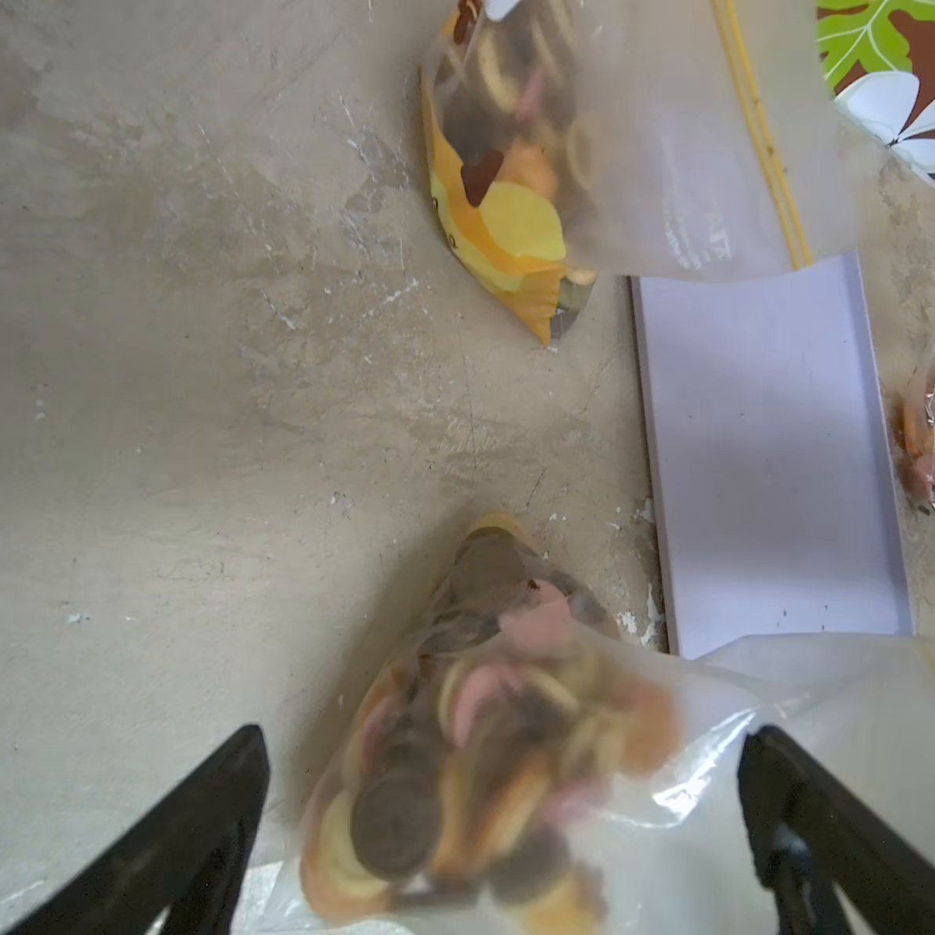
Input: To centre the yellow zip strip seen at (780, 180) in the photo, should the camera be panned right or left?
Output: Right
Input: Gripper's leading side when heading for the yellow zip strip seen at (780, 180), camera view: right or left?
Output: Right
